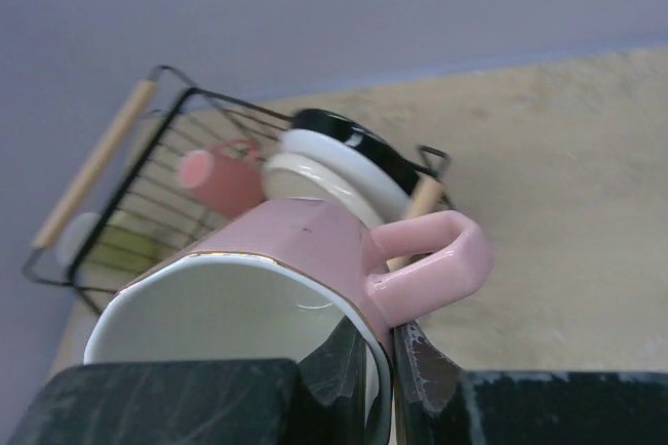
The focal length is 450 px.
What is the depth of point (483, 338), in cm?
49.5
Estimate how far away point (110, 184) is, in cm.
86.4
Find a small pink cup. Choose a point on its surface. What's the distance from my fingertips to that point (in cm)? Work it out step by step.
Where the fingertips would meet: at (380, 314), depth: about 14.6 cm
Small pink cup: at (213, 180), depth: about 59.0 cm
Forward = object depth - fingertip depth = 59.0 - 14.6 = 44.4 cm
Right of the fingertips: about -22.8 cm
Down from the fingertips: about -6.8 cm
Total distance = sqrt(forward^2 + right^2 + down^2) = sqrt(44.4^2 + (-22.8)^2 + (-6.8)^2) = 50.4 cm
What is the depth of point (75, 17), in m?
0.683
